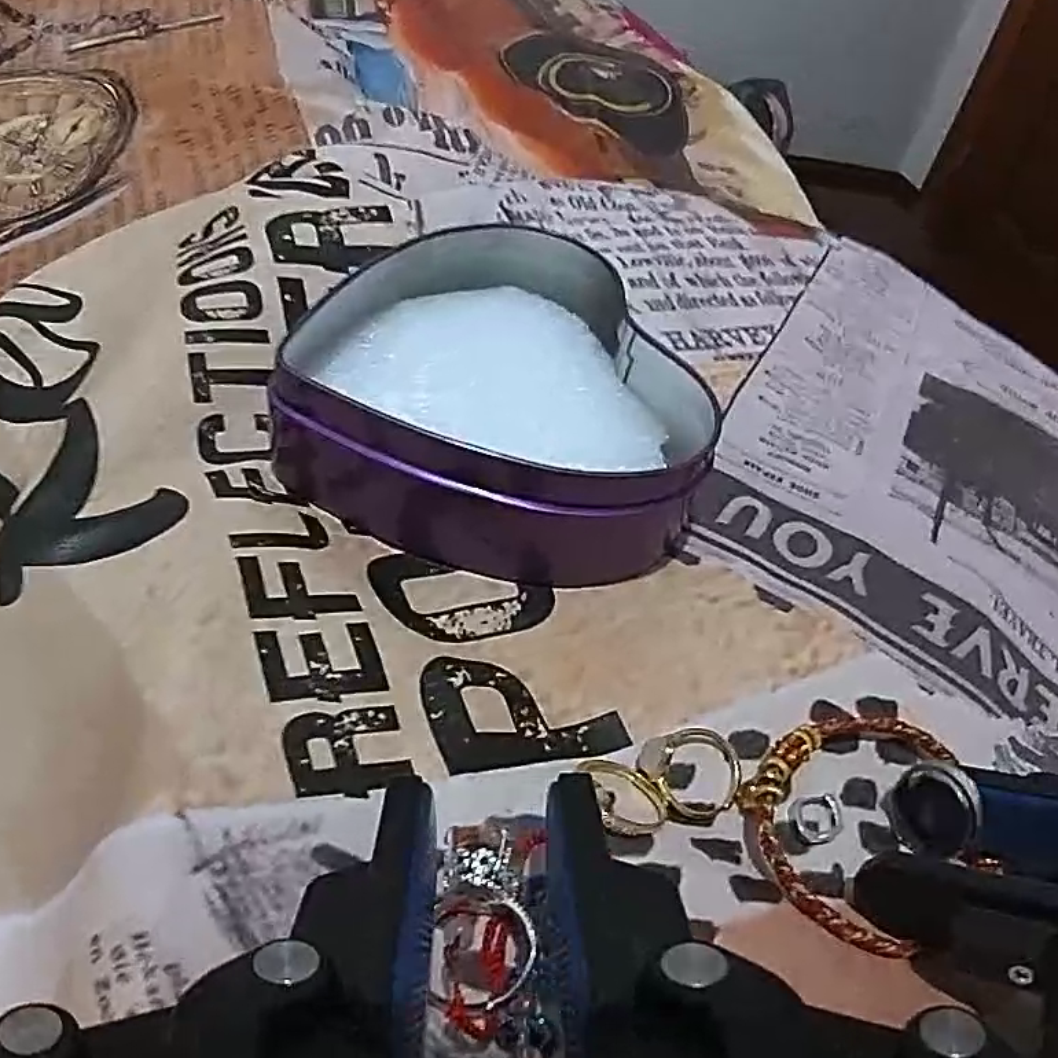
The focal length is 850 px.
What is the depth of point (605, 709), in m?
0.173
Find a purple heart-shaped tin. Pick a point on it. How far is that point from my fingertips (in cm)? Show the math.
Where the fingertips would meet: pixel (494, 809), depth ≈ 13.1 cm
Purple heart-shaped tin: pixel (451, 502), depth ≈ 17.6 cm
Forward = object depth - fingertip depth = 17.6 - 13.1 = 4.5 cm
Right of the fingertips ≈ -0.9 cm
Down from the fingertips ≈ -5.3 cm
Distance = sqrt(forward^2 + right^2 + down^2) = sqrt(4.5^2 + (-0.9)^2 + (-5.3)^2) = 7.0 cm
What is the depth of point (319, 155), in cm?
34.6
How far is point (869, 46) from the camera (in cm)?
153.1
